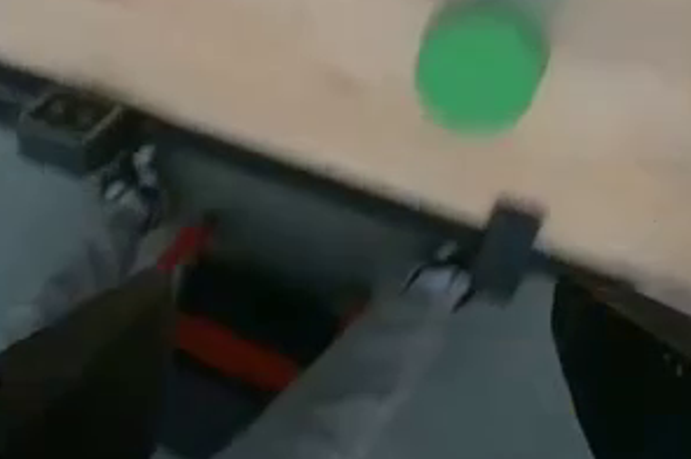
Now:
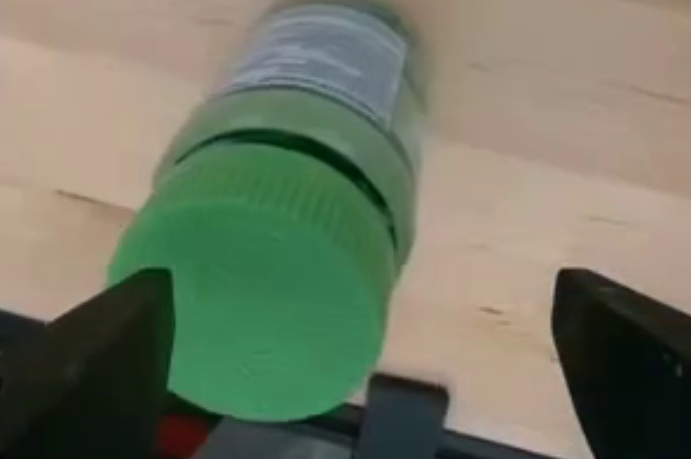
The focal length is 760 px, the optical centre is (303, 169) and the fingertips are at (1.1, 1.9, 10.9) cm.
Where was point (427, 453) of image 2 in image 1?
[523, 264]
